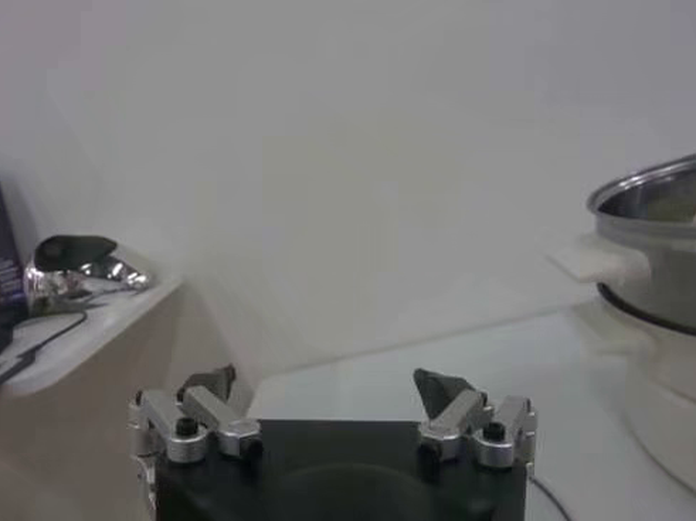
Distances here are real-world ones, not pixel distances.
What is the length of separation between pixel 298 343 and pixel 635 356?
0.483 meters

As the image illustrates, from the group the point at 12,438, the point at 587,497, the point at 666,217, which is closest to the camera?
the point at 587,497

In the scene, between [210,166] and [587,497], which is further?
[210,166]

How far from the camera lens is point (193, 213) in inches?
27.89

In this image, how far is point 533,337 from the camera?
2.147 ft

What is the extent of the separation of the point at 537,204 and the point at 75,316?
654 mm

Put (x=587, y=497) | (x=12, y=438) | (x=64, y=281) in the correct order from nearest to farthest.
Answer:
(x=587, y=497), (x=64, y=281), (x=12, y=438)

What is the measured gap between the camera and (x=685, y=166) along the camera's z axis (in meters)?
0.467

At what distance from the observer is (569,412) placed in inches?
19.37

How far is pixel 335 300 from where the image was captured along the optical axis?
28.42 inches

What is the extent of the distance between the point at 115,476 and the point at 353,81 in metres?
0.798

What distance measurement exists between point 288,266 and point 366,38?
34.0cm

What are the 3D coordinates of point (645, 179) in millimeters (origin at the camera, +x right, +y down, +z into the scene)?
(277, -76, 462)

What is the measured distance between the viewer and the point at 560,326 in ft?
2.184

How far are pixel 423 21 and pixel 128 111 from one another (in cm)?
44.4

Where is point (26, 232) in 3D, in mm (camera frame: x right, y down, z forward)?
(-536, -46, 732)

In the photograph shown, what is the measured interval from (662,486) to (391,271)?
0.404 meters

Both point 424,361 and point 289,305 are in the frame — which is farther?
point 289,305

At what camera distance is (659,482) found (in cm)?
38.7

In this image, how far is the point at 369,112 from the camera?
66.2 centimetres

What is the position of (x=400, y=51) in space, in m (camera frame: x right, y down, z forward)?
(0.069, -0.282, 0.644)

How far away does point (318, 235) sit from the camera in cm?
70.3
